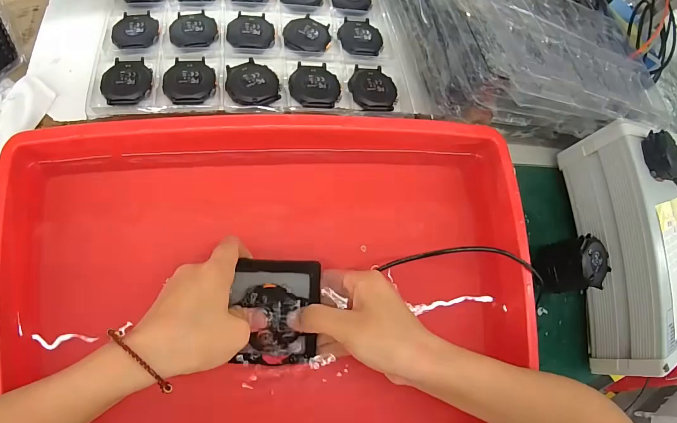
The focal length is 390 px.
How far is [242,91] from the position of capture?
0.328 metres

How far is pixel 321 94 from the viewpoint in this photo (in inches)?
13.93

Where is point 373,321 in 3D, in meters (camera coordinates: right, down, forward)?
(0.024, 0.071, 0.248)

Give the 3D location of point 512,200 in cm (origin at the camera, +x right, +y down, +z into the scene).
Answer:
(15.8, -1.2, 32.6)

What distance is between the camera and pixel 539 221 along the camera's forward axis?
433mm

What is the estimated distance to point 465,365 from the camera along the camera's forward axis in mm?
243

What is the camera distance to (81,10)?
0.321 meters

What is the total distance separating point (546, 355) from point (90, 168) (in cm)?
50.5

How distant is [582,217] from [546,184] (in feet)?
0.202

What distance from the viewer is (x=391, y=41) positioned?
397mm

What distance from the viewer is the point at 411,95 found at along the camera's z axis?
0.379 metres

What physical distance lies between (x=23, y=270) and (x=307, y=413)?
24.8 centimetres

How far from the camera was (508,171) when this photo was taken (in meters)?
0.332

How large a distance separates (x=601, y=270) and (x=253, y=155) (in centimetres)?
36.2

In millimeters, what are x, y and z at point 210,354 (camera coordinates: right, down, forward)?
(-76, 87, 214)

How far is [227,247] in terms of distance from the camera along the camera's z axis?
0.272 metres

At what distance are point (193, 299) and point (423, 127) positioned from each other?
224 mm

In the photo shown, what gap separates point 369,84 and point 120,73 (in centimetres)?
23.5
